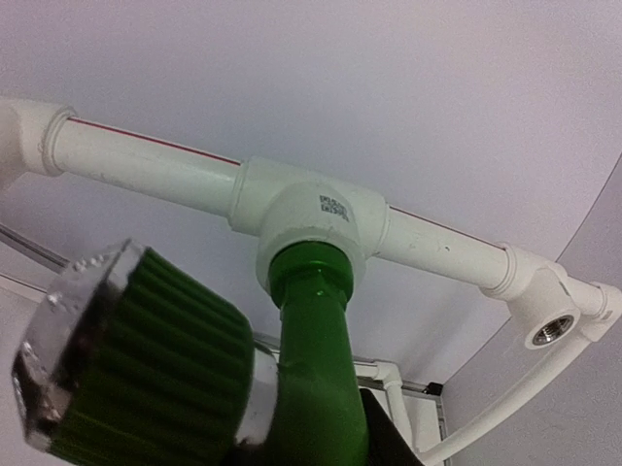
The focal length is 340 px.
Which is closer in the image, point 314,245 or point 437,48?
point 314,245

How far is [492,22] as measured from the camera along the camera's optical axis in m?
0.29

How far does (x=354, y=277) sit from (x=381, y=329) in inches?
17.74

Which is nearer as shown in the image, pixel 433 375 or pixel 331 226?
pixel 331 226

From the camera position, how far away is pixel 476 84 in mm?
328

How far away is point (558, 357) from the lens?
0.24 metres

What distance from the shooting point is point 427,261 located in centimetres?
15.0

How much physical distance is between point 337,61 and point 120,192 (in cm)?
36.0

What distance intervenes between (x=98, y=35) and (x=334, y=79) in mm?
325

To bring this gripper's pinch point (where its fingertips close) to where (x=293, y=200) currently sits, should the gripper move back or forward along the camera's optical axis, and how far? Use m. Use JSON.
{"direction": "forward", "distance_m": 0.026}

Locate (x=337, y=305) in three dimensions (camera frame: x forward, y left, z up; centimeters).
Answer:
(9.5, -1.0, -2.1)

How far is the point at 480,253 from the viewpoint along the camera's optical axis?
0.15 meters

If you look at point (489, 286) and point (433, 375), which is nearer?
point (489, 286)

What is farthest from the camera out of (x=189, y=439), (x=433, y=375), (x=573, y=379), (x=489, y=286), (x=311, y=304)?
(x=433, y=375)

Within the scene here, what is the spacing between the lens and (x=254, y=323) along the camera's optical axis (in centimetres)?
55.2

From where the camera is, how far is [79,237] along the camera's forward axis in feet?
1.67

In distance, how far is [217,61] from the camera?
351mm

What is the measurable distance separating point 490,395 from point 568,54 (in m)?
0.52

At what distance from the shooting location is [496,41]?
0.977ft

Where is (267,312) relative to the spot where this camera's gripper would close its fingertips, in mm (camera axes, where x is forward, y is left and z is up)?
(441, 61, -76)

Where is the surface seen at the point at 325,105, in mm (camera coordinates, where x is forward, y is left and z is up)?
(366, -25, 148)

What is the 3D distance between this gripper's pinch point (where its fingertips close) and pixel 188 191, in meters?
0.09

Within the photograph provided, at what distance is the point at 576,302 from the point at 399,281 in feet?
1.01

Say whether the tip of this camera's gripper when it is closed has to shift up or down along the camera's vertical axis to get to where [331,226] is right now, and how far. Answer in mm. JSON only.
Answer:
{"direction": "up", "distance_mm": 54}

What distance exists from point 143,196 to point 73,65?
229mm

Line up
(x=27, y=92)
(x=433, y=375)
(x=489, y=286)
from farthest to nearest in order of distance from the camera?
(x=433, y=375) > (x=27, y=92) > (x=489, y=286)

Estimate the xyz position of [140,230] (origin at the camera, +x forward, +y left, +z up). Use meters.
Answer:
(0.485, 0.257, 0.005)
